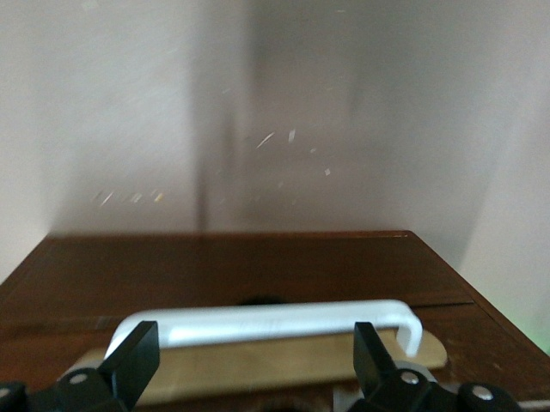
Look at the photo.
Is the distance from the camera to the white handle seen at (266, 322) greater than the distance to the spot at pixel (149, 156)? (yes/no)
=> No.
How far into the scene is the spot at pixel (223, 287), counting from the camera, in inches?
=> I'd estimate 9.3 inches.
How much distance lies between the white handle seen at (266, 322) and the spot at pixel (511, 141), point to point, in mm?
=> They're about 307 millimetres apart.
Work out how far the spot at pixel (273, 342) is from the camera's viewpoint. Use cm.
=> About 18.9 centimetres from the camera.
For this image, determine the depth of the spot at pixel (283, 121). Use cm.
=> I'd say 27.6 centimetres.
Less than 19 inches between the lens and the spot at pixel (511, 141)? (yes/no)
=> Yes.
